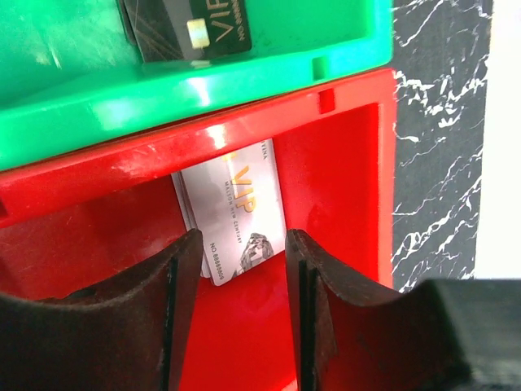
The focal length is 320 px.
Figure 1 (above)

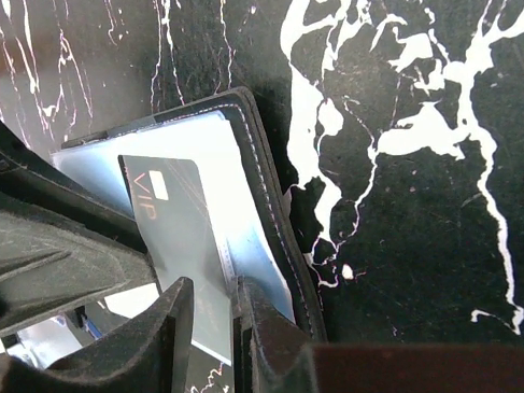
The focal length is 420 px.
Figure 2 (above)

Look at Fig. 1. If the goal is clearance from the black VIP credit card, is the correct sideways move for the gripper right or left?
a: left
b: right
b
